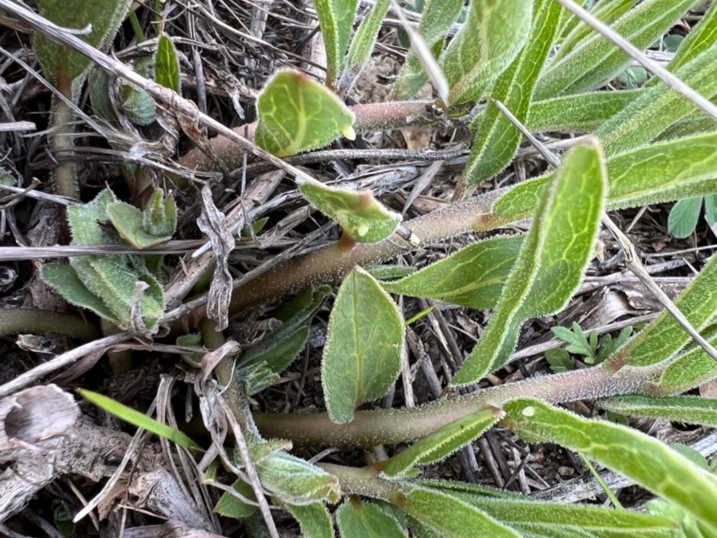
From this photo, how wide is the lance-shaped leaf @ (546,258)?
1.1 centimetres
What's the grasp width for the rosette of leaves @ (115,270)?
A: 4.8 centimetres B: 2.5 centimetres C: 9.3 centimetres D: 17.8 centimetres
B
How far does the fuzzy stem @ (448,409) lie from the point of view of this shot?
A: 26.4 centimetres B: 11.3 centimetres C: 17.3 centimetres
C
Need to know how long the lance-shaped leaf @ (546,258) is before moving on.
A: 4.3 centimetres B: 2.1 centimetres C: 1.0 centimetres
A
Depth to the lance-shaped leaf @ (546,258), please.
A: 60.1 centimetres B: 14.9 centimetres C: 29.9 centimetres
B
